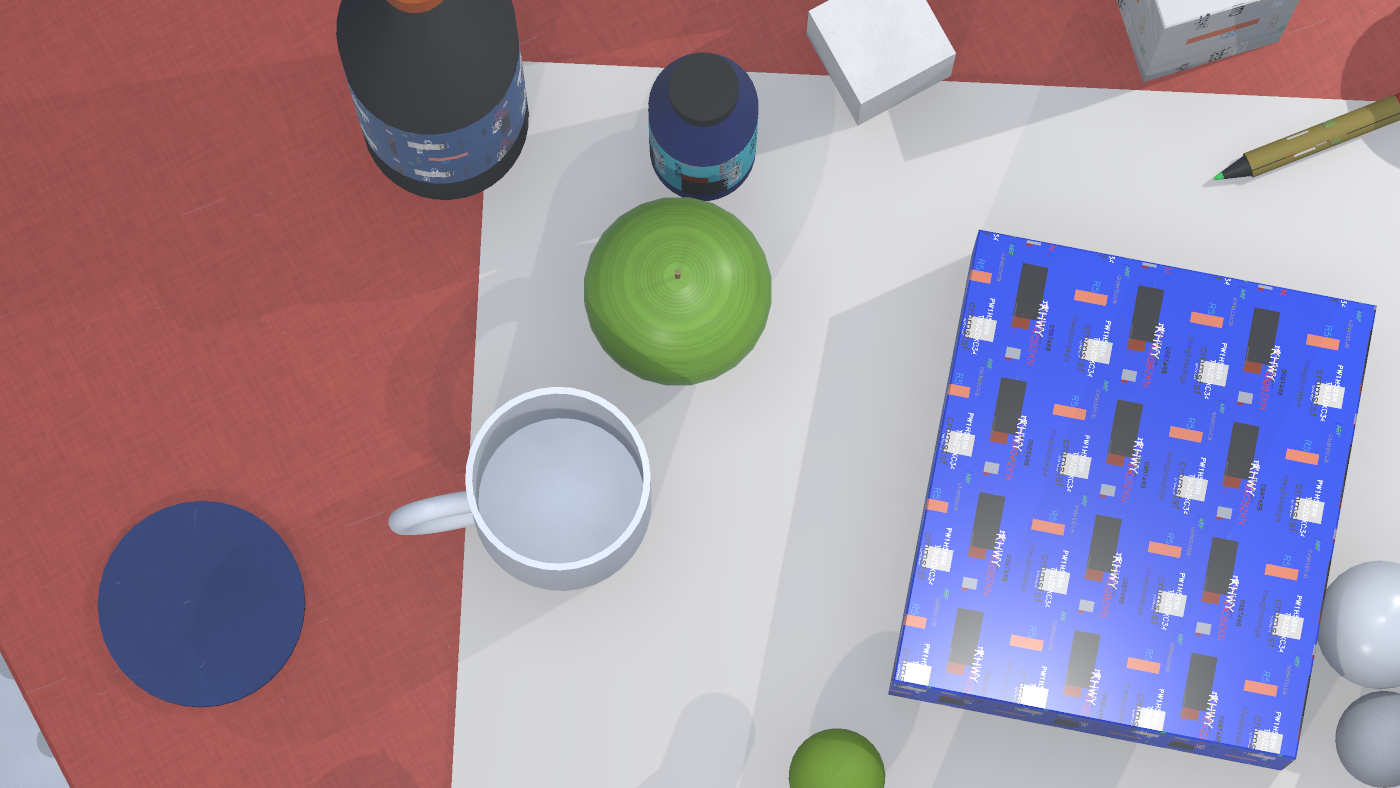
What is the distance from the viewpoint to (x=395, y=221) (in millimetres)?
2502

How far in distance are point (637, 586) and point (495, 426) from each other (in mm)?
109

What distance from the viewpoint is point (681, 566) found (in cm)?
247.6

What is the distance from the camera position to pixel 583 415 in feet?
8.08

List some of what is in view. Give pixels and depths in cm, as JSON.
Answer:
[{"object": "ball", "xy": [1371, 739], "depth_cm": 242.4}, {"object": "block", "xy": [879, 51], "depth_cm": 246.2}]

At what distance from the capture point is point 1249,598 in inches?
94.96

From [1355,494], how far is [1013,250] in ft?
0.64

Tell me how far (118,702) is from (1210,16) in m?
0.57

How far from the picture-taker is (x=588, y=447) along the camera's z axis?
97.63 inches

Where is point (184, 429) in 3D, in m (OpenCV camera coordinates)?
(-0.232, 0.016, 2.487)

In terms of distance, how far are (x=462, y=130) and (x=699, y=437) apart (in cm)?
21.0

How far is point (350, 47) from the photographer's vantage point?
7.576ft

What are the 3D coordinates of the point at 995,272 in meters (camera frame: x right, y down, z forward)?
(0.130, -0.054, 2.434)

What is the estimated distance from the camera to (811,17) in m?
2.47

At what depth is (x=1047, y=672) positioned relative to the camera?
94.76 inches
